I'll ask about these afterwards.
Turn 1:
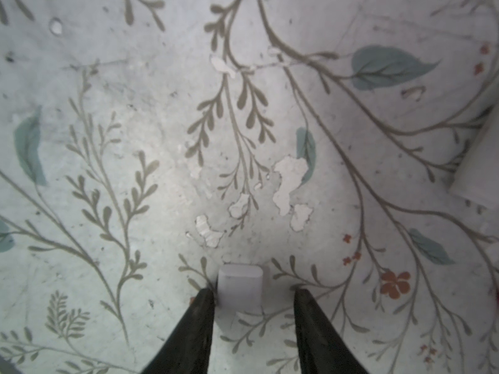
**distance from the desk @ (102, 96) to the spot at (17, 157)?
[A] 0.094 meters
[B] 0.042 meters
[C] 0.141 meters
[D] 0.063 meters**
B

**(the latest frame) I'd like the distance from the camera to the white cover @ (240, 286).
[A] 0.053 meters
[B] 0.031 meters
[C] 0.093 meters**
C

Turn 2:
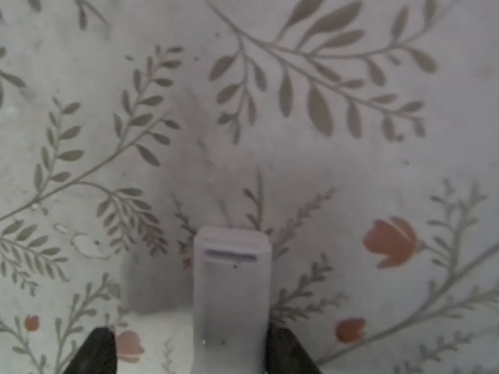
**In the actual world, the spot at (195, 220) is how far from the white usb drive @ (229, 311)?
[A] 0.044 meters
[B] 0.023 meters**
B

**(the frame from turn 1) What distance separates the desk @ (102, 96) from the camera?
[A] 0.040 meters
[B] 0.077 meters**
B

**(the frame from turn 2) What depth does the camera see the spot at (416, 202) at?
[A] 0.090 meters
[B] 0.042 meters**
A

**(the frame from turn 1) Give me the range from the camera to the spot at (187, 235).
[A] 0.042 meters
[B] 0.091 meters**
B

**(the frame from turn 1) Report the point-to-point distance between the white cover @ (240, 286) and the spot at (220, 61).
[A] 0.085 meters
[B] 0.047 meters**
A

